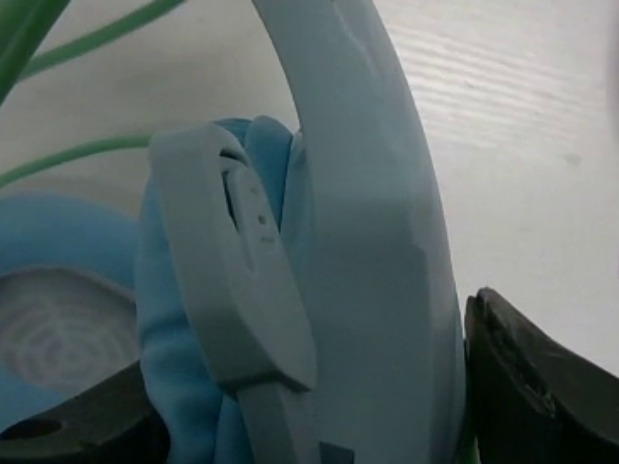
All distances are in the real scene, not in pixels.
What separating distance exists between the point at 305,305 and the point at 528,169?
199 millimetres

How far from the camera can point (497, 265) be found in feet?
0.892

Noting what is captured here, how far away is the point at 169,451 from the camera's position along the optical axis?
8.2cm

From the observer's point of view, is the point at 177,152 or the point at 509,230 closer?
the point at 177,152

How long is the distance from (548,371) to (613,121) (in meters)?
0.201

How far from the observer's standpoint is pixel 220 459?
0.083 m

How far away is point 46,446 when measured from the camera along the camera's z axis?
0.067 m

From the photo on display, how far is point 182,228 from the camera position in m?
0.076

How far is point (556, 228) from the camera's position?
0.269 meters

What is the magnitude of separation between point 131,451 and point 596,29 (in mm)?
244

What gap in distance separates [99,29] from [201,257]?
19.7 centimetres

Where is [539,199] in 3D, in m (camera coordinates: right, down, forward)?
(0.094, -0.013, 0.266)

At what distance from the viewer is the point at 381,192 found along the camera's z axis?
3.42 inches

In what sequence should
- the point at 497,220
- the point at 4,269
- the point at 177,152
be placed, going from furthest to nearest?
the point at 497,220
the point at 4,269
the point at 177,152

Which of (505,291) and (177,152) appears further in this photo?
(505,291)

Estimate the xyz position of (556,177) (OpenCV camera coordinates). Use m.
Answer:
(0.101, -0.022, 0.264)

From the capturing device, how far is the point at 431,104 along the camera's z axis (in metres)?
0.256

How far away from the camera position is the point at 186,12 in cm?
24.5

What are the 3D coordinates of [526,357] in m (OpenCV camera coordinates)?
(0.032, 0.019, 0.097)

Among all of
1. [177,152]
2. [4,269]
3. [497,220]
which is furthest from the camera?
[497,220]

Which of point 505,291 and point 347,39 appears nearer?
point 347,39

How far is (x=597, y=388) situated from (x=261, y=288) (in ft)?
0.151
